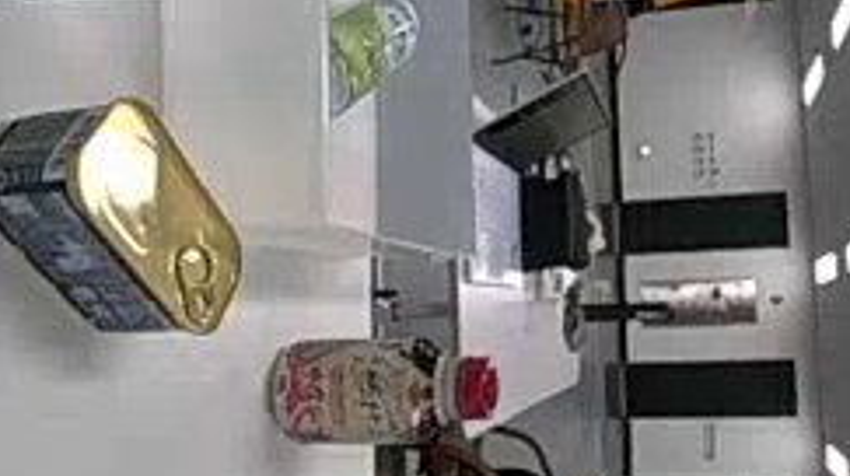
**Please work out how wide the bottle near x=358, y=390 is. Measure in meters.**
roughly 0.060 meters

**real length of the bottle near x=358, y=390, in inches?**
5.5 inches or so.

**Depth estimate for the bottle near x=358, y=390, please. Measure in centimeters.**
It's 44.4 centimeters away.

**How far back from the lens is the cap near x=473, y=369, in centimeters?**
About 45.9 centimeters from the camera.

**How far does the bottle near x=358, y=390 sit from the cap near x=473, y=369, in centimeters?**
Approximately 6.9 centimeters.

